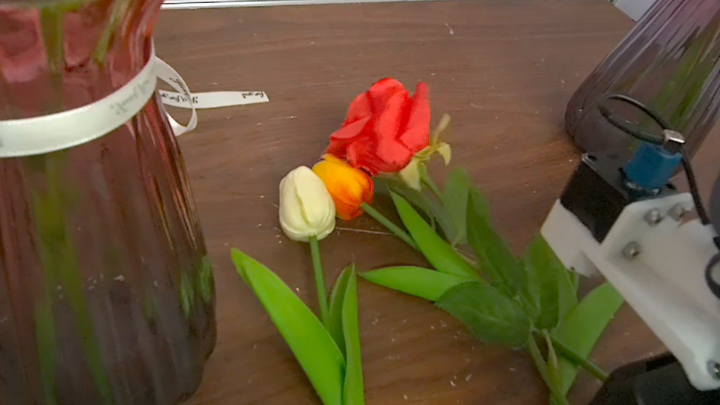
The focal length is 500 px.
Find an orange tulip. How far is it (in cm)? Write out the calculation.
Position in the image: (347, 182)
Endpoints: (331, 155), (361, 208)
Size in the image = √((361 − 331)² + (208 − 155)²) = 61 px
True size ≈ 3.8 cm
Distance = focal length × true size / size in the image = 500 × 3.8 / 61 = 31.1 cm
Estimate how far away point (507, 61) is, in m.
0.535
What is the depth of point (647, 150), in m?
0.218
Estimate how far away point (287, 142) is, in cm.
38.2
